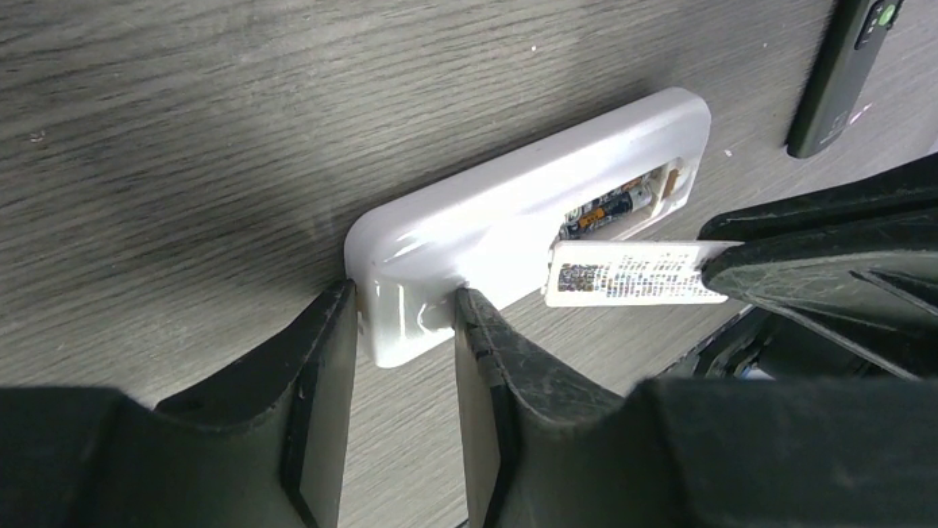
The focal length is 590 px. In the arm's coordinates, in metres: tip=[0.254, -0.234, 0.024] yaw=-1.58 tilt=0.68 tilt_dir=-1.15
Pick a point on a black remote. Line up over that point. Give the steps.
Black remote: at (828, 95)
Going straight down, the gripper lands at: (400, 293)
Offset right in the image ≈ 0.245 m
Offset up in the image ≈ -0.005 m, after correcting for the viewing angle (in raw pixels, the point is above the landing spot)
Image right, in the arm's axes = (cos(yaw), sin(yaw)) = (cos(-1.58), sin(-1.58)) = (-0.009, -1.000)
Image up, in the arm's axes = (-sin(yaw), cos(yaw)) = (1.000, -0.009)
Move = offset right × image right + offset up × image up = 0.245 × (-0.009, -1.000) + (-0.005) × (1.000, -0.009) = (-0.007, -0.245) m
Goal = tip + move = (0.254, -0.234) + (-0.007, -0.245) = (0.247, -0.479) m
Distance to move = √((-0.007)² + (-0.245)²) = 0.245 m
Lined up already (within 0.02 m)? 0.245 ≥ 0.02, so no
